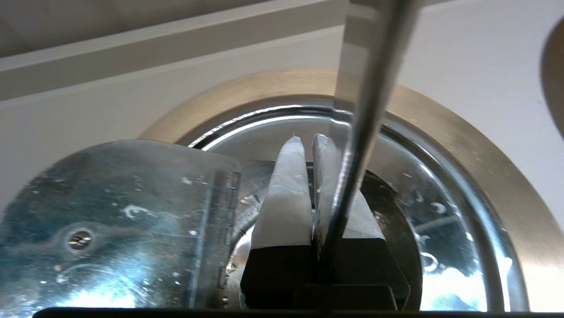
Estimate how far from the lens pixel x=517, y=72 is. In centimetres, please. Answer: Looks like 23.8 cm.
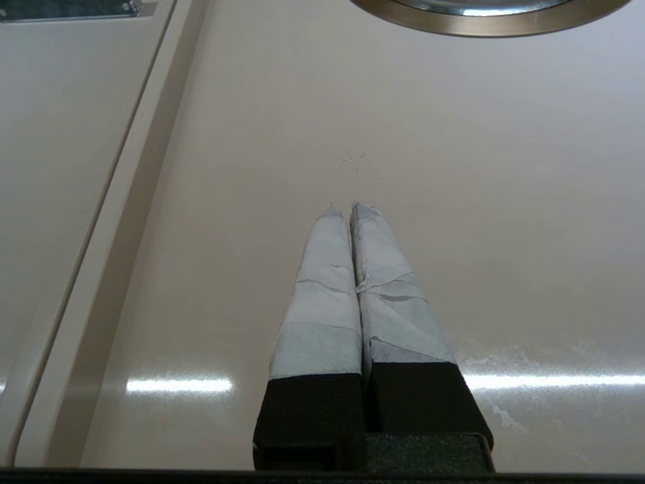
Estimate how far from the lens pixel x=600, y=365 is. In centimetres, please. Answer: Looks like 20.8 cm.
